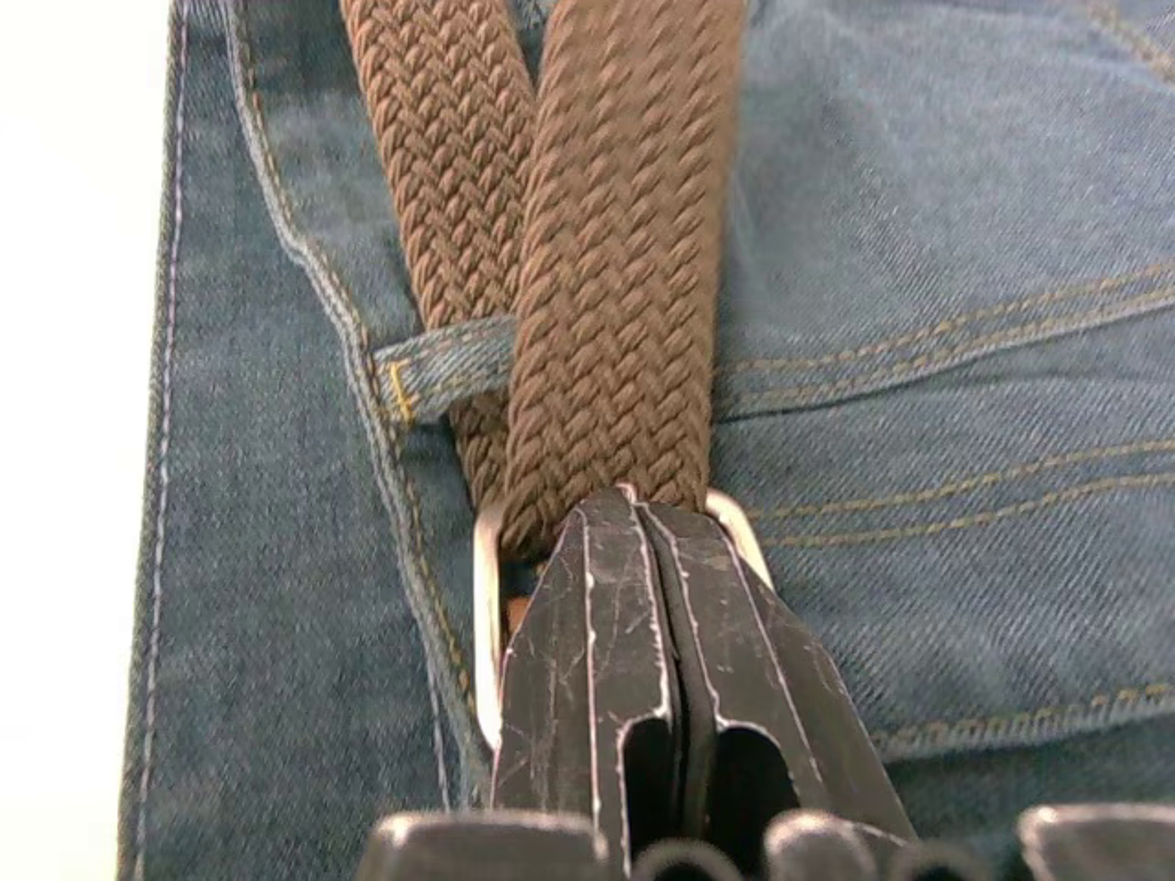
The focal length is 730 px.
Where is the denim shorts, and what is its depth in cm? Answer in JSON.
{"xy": [944, 386], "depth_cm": 12.0}
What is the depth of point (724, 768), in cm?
5.9
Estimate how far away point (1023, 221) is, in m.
0.139
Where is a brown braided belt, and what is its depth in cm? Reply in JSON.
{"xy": [581, 230], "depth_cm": 10.3}
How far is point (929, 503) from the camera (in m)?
0.109
